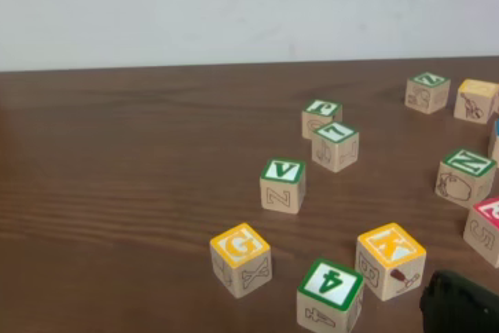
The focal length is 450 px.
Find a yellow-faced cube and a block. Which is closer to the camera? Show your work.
Yellow-faced cube: at (238, 246), depth ≈ 29.0 cm
Block: at (330, 289), depth ≈ 25.4 cm
Depths: 25.4 < 29.0
Closer: block
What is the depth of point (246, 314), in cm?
28.1
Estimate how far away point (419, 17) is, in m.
0.55
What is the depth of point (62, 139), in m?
0.51
